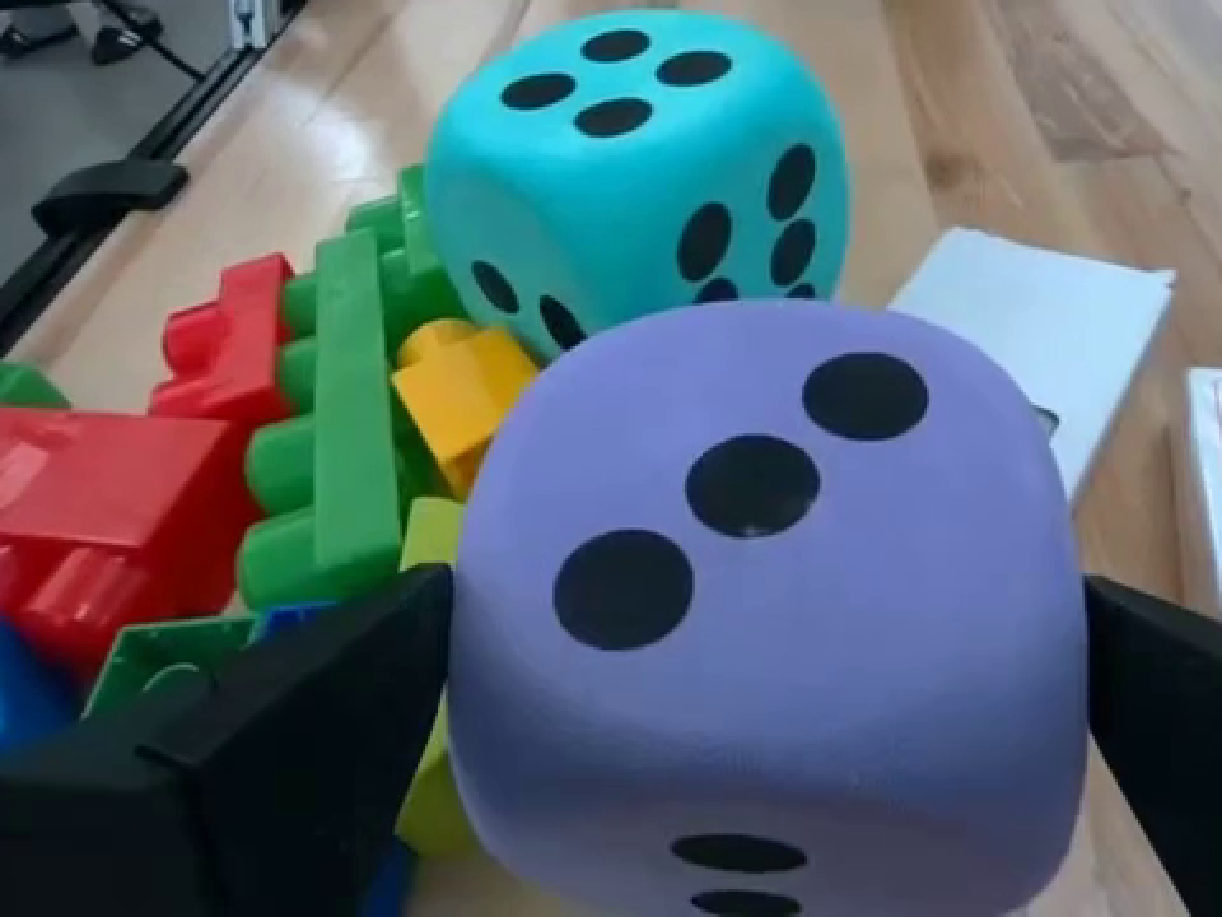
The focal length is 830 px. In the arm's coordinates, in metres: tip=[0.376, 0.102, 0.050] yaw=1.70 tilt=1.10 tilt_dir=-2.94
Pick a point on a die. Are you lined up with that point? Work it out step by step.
Die: pixel (757, 587)
Going straight down, the gripper lands at: (762, 601)
Offset right in the picture ≈ 0.001 m
Offset up in the picture ≈ -0.009 m
Picture right, in the arm's axes = (cos(yaw), sin(yaw)) = (cos(1.70), sin(1.70)) = (-0.129, 0.992)
Picture up, in the arm's axes = (-sin(yaw), cos(yaw)) = (-0.992, -0.129)
Move = offset right * picture right + offset up * picture up = 0.001 * (-0.129, 0.992) + (-0.009) * (-0.992, -0.129) = (0.009, 0.002) m
Goal = tip + move = (0.376, 0.102) + (0.009, 0.002) = (0.385, 0.104) m
Distance to move = sqrt(0.009^2 + 0.002^2) = 0.009 m
Lined up (within 0.02 m)? 0.009 < 0.02, so yes
